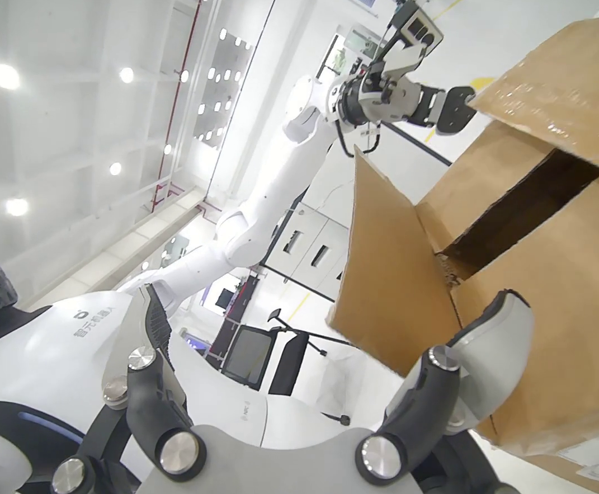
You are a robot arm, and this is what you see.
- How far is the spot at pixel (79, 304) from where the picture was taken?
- 40 centimeters
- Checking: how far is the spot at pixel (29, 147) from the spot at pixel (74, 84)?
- 96 centimeters
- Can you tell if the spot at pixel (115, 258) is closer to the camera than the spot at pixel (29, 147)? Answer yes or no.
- no
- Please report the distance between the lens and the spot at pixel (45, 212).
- 355 centimeters
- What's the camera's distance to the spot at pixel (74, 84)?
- 313 centimeters
